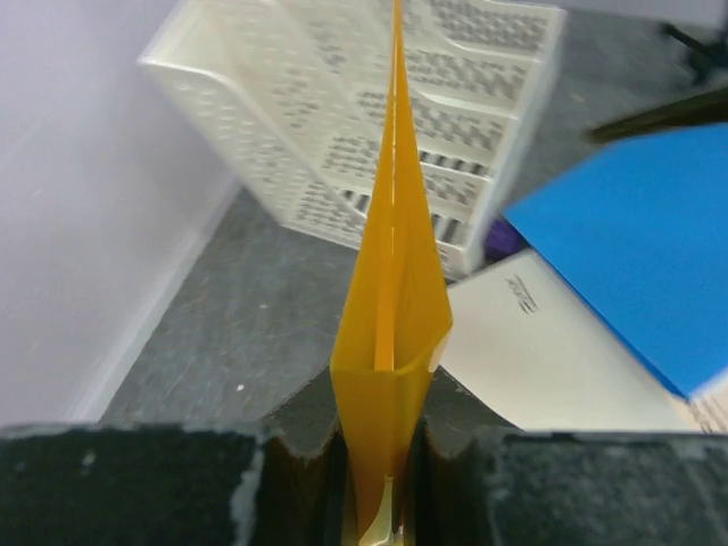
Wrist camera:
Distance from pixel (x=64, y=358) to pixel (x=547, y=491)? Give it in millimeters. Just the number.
651

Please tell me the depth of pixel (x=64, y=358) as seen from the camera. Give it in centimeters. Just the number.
57.2

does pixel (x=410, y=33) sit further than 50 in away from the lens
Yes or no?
no

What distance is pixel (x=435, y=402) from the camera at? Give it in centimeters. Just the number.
8.7

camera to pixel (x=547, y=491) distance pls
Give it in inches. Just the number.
1.2

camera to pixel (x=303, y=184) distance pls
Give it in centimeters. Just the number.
49.8

